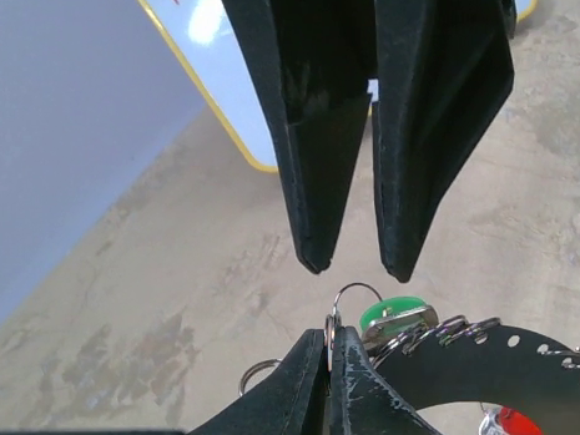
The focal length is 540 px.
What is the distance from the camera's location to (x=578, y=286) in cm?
28.5

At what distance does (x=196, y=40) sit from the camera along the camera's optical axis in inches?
20.35

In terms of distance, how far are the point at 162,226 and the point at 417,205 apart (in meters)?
0.49

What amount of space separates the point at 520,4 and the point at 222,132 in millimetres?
390

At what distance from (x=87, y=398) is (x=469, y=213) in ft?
1.07

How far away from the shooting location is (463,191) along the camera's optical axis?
1.310 feet

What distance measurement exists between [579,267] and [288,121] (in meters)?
0.23

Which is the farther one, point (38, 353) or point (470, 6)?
point (38, 353)

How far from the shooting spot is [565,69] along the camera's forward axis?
45.7 cm

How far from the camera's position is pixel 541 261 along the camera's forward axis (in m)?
0.31

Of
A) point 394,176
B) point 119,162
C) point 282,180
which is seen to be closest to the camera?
point 394,176

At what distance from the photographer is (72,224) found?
72.0 centimetres

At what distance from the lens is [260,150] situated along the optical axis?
505 millimetres

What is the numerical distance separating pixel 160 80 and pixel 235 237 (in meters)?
0.41

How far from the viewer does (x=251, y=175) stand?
593mm

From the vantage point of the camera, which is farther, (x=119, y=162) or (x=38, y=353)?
(x=119, y=162)

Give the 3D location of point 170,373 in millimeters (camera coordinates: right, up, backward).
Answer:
(-88, -116, -407)

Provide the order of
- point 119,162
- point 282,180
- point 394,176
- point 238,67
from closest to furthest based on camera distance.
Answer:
point 394,176, point 282,180, point 238,67, point 119,162

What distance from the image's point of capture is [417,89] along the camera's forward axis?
0.13m

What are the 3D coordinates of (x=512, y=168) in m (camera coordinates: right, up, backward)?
(0.169, 0.037, -0.392)

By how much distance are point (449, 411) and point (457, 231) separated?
5.61 inches

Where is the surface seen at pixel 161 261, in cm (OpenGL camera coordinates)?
(-12.3, -4.4, -54.3)

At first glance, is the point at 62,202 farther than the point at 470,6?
Yes
